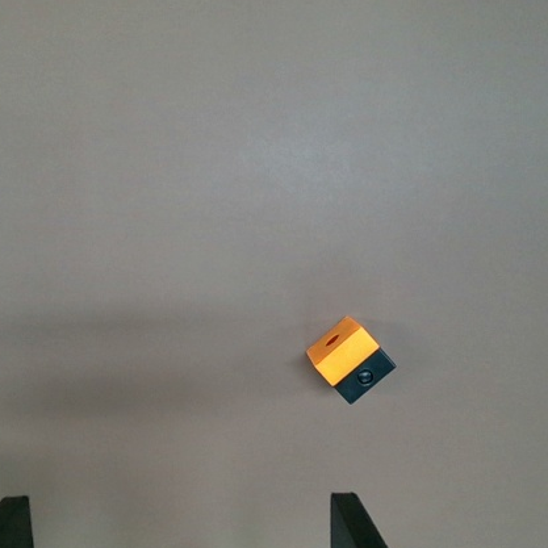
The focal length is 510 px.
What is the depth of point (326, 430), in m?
0.680
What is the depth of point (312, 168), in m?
0.620
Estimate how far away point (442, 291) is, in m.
0.641
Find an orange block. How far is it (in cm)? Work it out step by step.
Location: (347, 346)
Edges: (318, 370), (365, 330)
Size in pixels = √((365 - 318)² + (370 - 330)²) = 62 px
Real size ≈ 7.0 cm
Distance from the camera = focal length × real size / size in pixels = 510 × 7.0 / 62 = 57.6 cm
